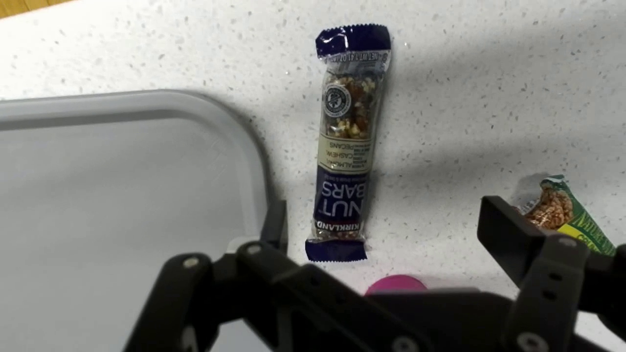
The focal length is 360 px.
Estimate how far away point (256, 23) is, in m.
0.214
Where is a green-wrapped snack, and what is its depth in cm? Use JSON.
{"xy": [586, 223], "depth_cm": 24.8}
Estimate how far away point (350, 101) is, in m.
0.215
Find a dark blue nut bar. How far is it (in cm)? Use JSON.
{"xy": [345, 157], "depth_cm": 22.7}
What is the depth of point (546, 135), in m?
0.249
